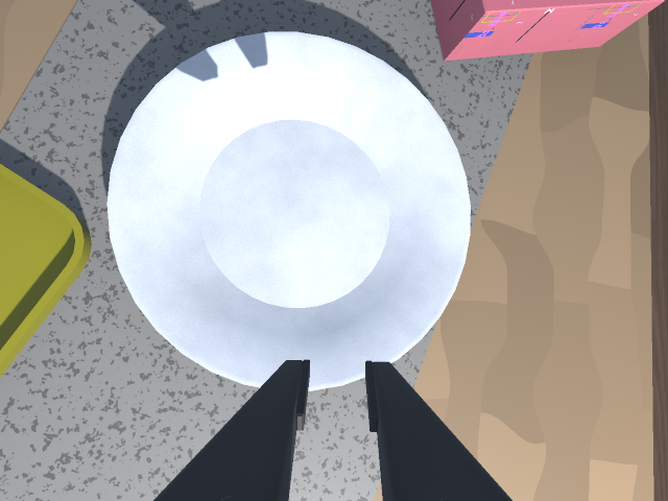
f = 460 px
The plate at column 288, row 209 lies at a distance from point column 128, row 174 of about 83 mm.
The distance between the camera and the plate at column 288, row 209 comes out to 259 mm.
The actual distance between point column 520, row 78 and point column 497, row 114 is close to 31 mm.
